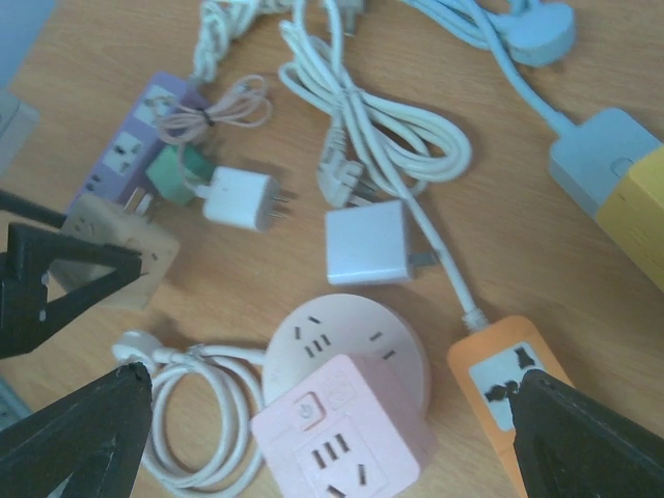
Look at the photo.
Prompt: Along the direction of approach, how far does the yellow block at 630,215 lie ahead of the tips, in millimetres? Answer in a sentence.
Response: In the pointing direction, the distance still to close between the jaws and the yellow block at 630,215 is 94 mm.

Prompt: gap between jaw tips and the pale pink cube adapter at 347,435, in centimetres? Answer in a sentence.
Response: Distance from the claw tips to the pale pink cube adapter at 347,435 is estimated at 9 cm.

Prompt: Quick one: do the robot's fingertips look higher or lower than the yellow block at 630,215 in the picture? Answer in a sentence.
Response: The robot's fingertips are lower in the picture.

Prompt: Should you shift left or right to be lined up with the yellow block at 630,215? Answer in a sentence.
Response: With the gripper as reference, the yellow block at 630,215 sits to the right.

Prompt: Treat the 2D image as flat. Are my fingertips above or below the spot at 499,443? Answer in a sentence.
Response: In the 2D image, the fingertips are above the spot at 499,443.

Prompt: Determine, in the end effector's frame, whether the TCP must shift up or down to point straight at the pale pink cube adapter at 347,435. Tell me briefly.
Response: Go down.

